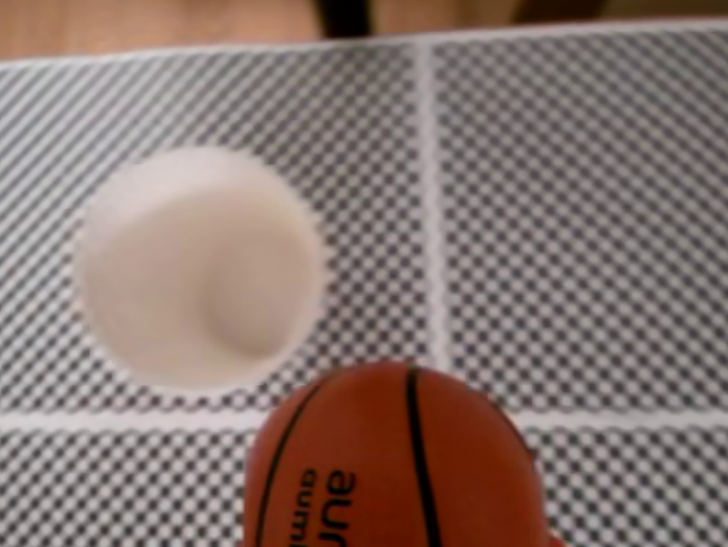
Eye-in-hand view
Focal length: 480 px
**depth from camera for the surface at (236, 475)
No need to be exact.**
~25cm.

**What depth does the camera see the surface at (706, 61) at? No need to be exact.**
~26cm.

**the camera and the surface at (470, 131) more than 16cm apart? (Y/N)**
Y.

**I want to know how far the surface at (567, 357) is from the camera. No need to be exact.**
~25cm.

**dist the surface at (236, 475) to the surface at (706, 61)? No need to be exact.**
~33cm.

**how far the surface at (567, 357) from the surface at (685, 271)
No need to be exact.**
~8cm.

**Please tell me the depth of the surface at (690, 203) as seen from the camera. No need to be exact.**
~26cm.

